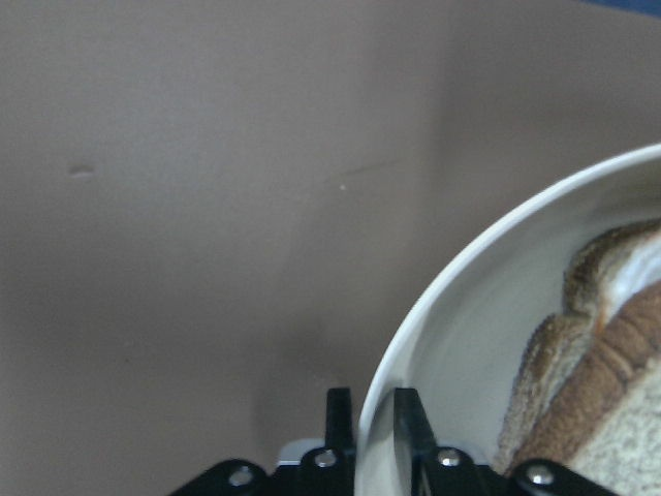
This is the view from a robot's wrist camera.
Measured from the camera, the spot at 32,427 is 6.3 in away.
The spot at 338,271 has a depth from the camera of 6.1 in.
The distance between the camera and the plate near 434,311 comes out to 5.7 in.
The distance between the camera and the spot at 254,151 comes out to 5.6 in.
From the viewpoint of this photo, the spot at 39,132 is 5.4 in away.
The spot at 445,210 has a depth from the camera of 6.0 in.
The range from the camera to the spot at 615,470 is 5.2 in.
